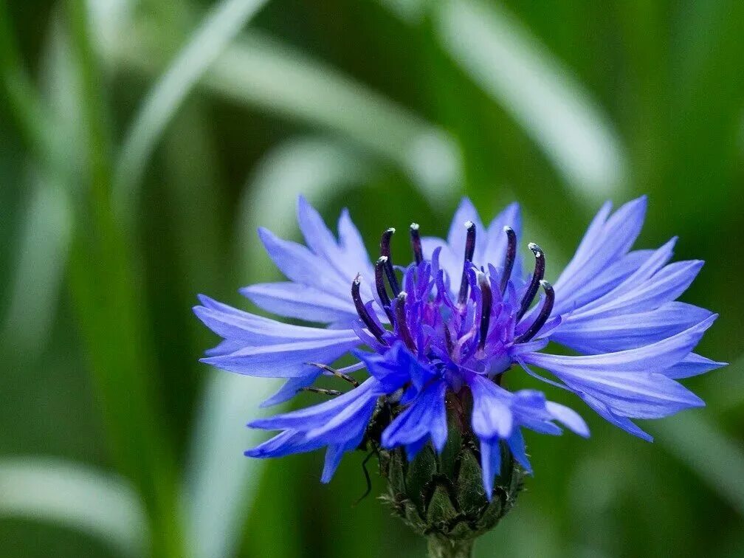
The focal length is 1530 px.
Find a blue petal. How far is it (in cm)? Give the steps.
Position in the image: (630, 356)
Edge pixels: (525, 360), (717, 317)
Apparent size = √((717 − 525)² + (360 − 317)²) = 197 px
Physical size ≈ 1.6 cm
Depth = focal length × physical size ÷ apparent size = 1530 × 1.6 ÷ 197 = 12.4 cm
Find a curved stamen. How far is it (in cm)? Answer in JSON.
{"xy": [466, 260], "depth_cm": 13.5}
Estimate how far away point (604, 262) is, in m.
0.13
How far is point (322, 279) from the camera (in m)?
0.14
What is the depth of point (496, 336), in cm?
12.9
